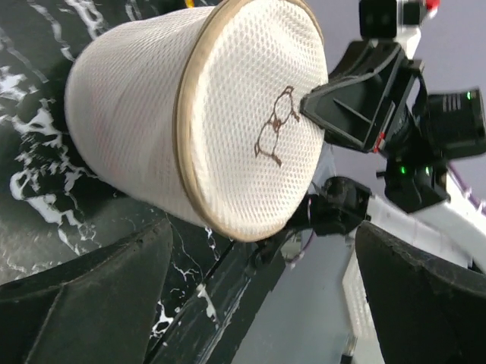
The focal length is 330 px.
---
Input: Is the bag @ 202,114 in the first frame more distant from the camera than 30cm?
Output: nope
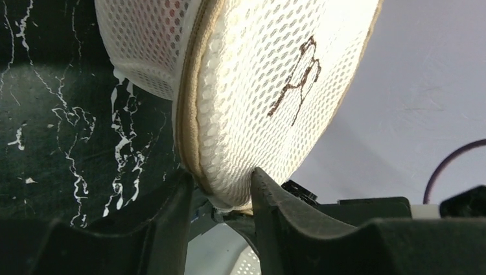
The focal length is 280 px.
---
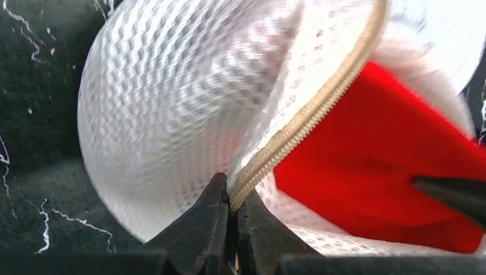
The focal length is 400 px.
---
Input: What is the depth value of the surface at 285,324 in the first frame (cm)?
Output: Close to 57.5cm.
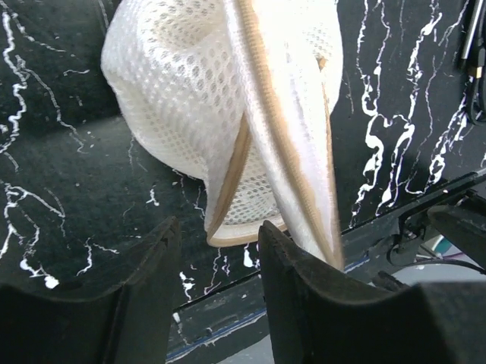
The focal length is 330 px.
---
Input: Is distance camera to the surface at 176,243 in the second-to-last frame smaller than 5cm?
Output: nope
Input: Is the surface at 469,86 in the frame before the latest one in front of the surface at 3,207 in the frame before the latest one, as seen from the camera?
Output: nope
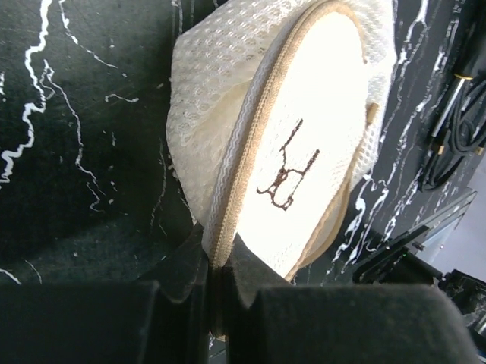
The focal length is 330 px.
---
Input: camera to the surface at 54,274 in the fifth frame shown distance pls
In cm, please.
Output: It's 14.0cm away.
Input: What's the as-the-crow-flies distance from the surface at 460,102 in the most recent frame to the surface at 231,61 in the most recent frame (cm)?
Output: Estimated: 31.8cm.
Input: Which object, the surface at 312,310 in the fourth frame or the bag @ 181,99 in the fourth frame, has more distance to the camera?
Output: That would be the bag @ 181,99 in the fourth frame.
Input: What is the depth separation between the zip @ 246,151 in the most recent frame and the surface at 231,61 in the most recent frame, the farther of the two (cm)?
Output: Estimated 2.3cm.
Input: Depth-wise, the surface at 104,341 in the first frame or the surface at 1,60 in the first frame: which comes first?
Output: Pretty sure it's the surface at 104,341 in the first frame.
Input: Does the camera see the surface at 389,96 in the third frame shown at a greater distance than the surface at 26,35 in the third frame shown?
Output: nope
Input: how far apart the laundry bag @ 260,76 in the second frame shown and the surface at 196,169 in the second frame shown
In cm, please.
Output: Roughly 4.7cm.
